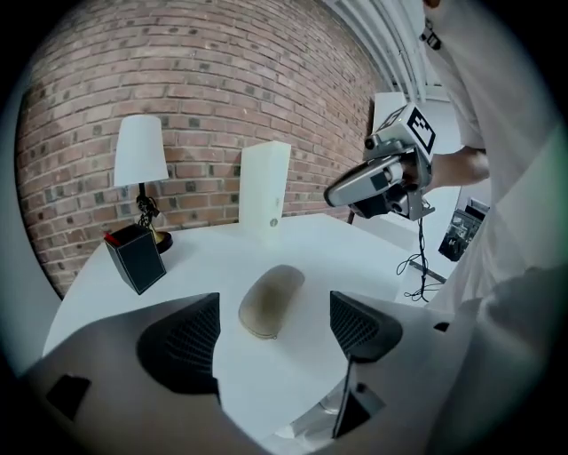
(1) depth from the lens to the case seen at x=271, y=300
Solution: That's 8 inches.
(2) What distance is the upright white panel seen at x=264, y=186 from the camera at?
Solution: I'd estimate 15 inches.
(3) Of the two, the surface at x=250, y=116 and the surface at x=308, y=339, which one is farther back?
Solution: The surface at x=250, y=116 is further.
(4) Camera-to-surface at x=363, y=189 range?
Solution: Looks like 6 inches.
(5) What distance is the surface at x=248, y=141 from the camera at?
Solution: The surface at x=248, y=141 sits about 20 inches away.
